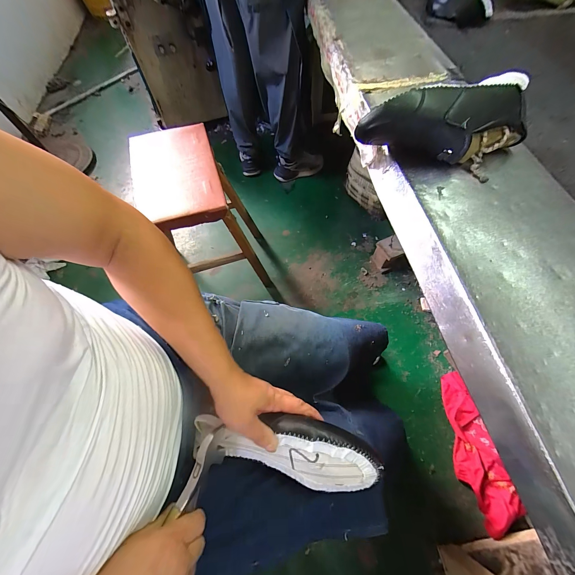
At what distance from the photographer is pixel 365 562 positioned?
2.240ft

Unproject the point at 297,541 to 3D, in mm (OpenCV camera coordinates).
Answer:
(13, 325, 331)

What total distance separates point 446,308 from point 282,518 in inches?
13.27

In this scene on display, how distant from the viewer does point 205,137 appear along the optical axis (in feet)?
2.632

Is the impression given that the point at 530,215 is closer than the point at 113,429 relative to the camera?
No

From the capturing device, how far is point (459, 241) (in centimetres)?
34.9

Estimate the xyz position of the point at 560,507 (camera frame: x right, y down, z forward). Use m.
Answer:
(0.237, 0.191, 0.224)

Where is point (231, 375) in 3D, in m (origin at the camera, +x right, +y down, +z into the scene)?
(-0.072, 0.114, 0.332)

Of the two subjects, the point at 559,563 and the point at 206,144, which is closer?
the point at 559,563

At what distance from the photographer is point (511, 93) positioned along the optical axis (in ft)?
1.292

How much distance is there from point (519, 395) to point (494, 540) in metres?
0.747

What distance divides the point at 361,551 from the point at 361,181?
1327 millimetres

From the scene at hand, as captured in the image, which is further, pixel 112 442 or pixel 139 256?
pixel 139 256

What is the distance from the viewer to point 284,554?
32.3 centimetres

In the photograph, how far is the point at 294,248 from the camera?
1.187m

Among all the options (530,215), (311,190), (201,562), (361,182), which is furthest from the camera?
(311,190)

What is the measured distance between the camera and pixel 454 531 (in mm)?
713

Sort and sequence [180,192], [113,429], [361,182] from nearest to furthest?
1. [113,429]
2. [180,192]
3. [361,182]

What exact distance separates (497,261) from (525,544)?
81.8 cm

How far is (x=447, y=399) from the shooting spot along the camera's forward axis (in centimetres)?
89.1

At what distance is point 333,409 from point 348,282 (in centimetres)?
72.2

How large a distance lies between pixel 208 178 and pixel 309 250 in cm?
58.3

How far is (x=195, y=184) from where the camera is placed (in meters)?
0.684
